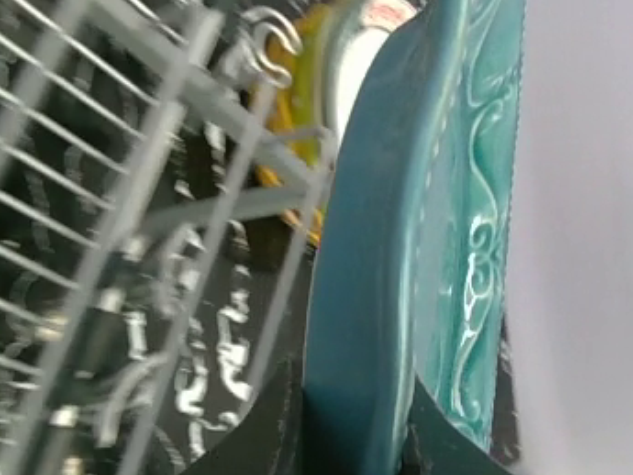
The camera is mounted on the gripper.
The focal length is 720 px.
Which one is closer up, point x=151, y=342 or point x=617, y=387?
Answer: point x=151, y=342
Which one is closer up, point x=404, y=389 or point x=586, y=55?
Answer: point x=404, y=389
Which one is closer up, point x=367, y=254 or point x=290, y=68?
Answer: point x=367, y=254
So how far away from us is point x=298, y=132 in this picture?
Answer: roughly 476 mm
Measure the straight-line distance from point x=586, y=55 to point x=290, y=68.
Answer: roughly 408 mm
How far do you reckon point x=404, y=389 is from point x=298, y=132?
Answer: roughly 381 mm
